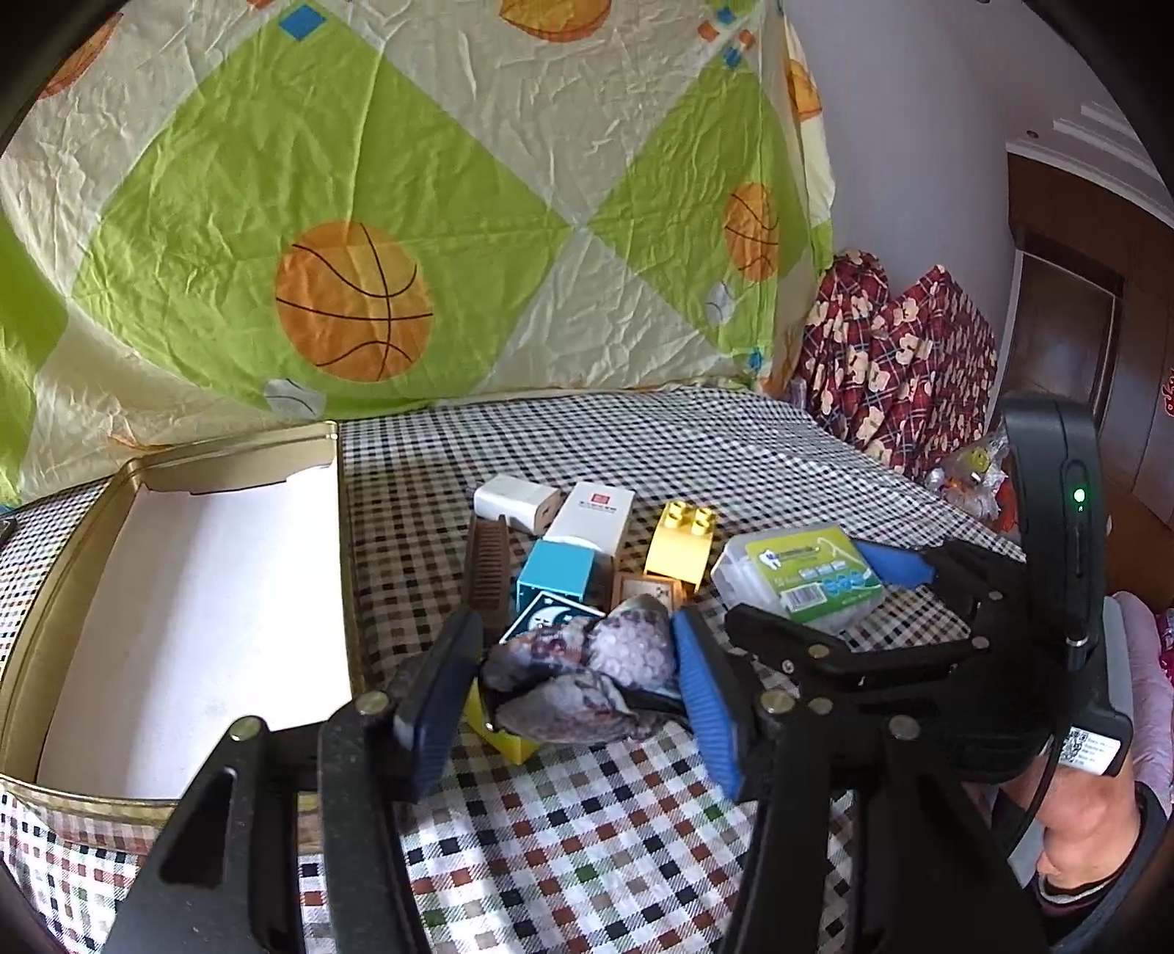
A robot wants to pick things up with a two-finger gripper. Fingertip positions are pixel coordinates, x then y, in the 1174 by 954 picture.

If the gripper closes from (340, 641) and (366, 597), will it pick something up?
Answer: No

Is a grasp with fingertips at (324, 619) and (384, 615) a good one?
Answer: Yes

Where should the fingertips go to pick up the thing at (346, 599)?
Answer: [[324, 580], [370, 572]]

